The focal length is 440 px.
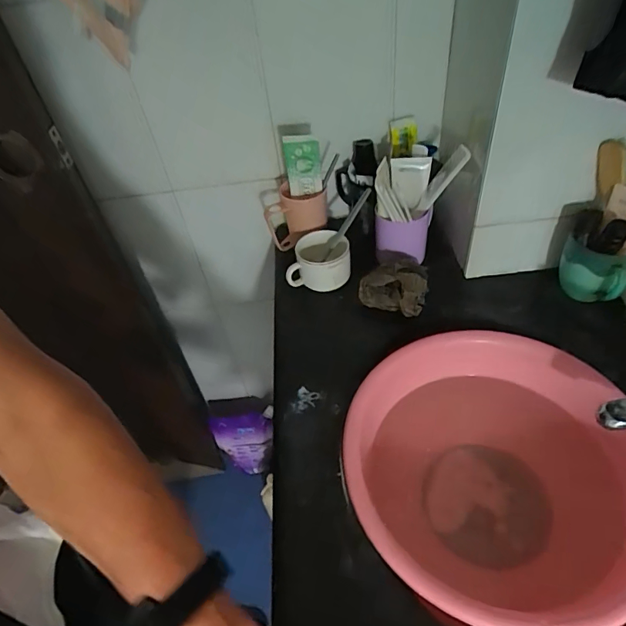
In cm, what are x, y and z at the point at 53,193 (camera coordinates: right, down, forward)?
(-38.6, -17.7, 65.6)

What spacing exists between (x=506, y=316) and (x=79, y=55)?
0.769 meters

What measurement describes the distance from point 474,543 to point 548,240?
436mm

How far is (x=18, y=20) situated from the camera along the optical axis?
682 mm

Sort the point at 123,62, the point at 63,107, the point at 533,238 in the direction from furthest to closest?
the point at 63,107 > the point at 533,238 > the point at 123,62

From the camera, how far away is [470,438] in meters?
0.609

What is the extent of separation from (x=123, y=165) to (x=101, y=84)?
135 millimetres

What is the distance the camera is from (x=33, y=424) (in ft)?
0.934

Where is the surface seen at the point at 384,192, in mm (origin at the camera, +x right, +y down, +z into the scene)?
(102, -172, 628)

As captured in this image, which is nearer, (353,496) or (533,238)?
(353,496)

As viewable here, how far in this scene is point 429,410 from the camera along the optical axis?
64.2 centimetres

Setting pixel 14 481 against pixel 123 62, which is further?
pixel 123 62

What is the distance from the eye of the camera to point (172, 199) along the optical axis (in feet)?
2.779

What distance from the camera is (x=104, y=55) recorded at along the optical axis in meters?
0.683

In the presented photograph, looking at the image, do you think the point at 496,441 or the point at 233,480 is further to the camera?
the point at 233,480

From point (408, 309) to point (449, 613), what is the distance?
1.215 ft

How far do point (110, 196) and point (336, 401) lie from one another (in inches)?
23.58

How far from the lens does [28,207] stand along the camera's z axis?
0.667 m

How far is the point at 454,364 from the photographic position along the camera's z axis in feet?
2.087

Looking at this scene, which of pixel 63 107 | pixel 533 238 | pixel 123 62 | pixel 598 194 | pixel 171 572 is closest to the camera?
pixel 171 572

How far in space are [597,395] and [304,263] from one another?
43.6 centimetres

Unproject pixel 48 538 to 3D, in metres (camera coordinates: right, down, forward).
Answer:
(-0.232, 0.198, 0.387)

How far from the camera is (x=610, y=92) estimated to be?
1.506 ft
